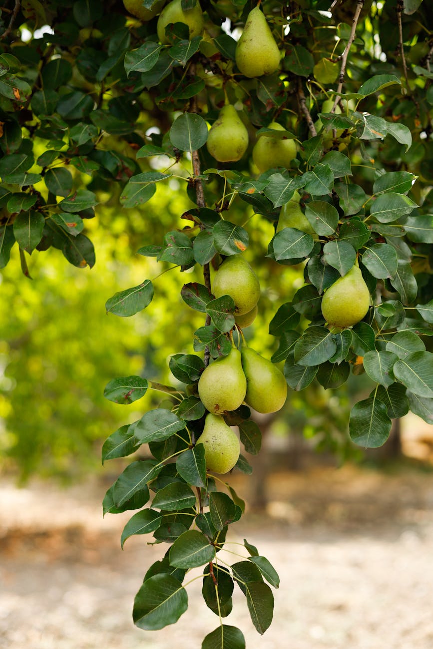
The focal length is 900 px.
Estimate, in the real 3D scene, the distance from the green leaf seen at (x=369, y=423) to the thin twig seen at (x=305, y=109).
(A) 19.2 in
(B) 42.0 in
A
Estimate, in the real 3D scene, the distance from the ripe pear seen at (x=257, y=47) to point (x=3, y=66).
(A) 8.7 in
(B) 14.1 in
B
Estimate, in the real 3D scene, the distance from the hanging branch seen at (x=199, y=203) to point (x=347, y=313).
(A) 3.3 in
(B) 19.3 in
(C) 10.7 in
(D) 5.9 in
C
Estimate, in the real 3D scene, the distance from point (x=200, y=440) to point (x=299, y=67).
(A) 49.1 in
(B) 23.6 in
B
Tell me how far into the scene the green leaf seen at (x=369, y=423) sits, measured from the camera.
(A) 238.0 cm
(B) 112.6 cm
B
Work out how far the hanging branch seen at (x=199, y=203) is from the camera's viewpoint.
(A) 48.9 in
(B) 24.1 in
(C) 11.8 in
A
